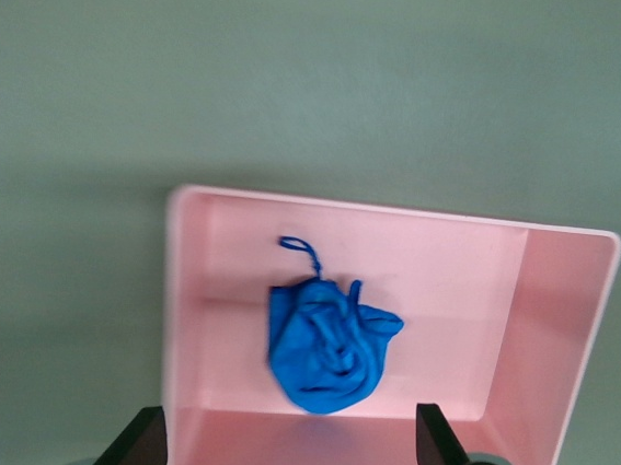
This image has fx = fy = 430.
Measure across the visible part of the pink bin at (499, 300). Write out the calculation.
Real size ~ 32.1 cm
Edge pixels: (167, 339), (579, 382)
Size in the image = sqrt((579 - 167)**2 + (382 - 339)**2) = 414 px
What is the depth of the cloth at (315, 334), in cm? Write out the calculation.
Real size ~ 12.4 cm
Edge pixels: (269, 301), (379, 379)
Size in the image = sqrt((379 - 269)**2 + (379 - 301)**2) = 135 px
Distance from the camera = focal length * real size / size in the image = 430 * 12.4 / 135 = 39.5 cm
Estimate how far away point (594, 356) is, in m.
0.440
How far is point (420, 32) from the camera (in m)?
0.342
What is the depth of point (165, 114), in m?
0.341
